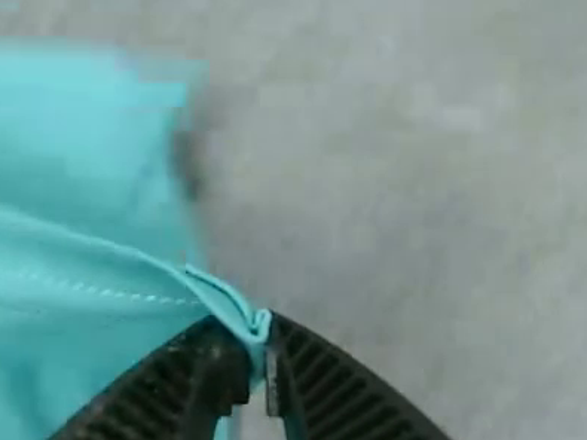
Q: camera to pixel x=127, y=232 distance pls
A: Close to 22.0 centimetres.
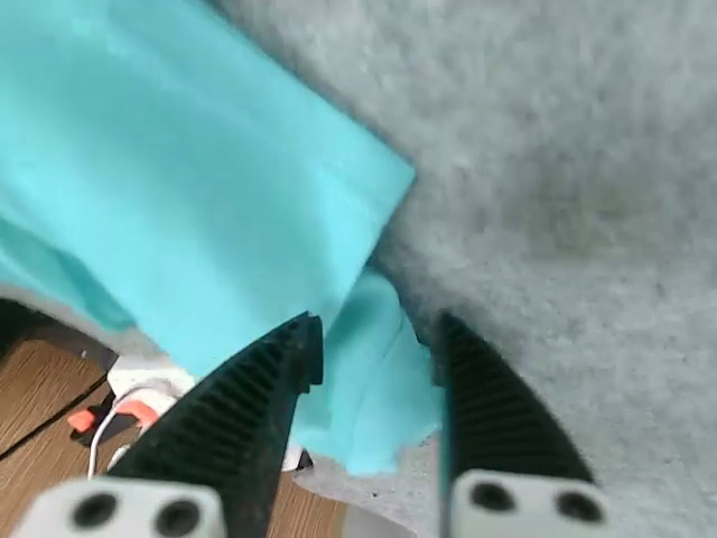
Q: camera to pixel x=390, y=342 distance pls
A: Close to 15.9 centimetres.
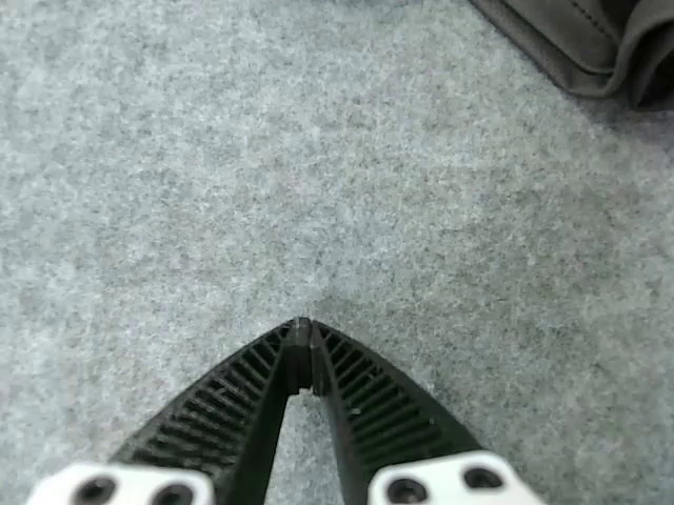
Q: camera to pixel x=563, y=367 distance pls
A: Close to 12.9 centimetres.
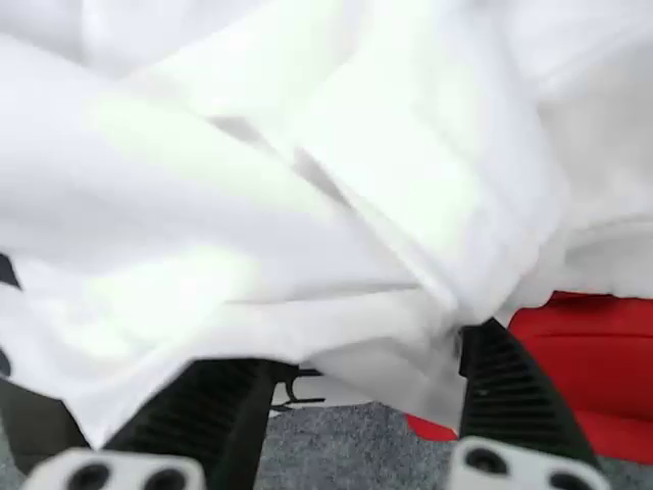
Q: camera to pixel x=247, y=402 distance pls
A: Close to 9.5 centimetres.
